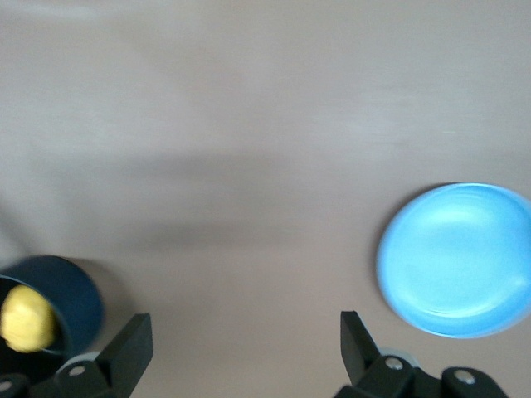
Q1. how far do my fingers have to go to hit the potato near (x=26, y=319), each way
(Unit: m) Number only. Use signs: + is right and up and forward.
A1. (-0.297, -0.121, 0.235)

Q2. how far the pot near (x=79, y=294) from gripper fingers
(Unit: m) Number only.
A2. 0.344

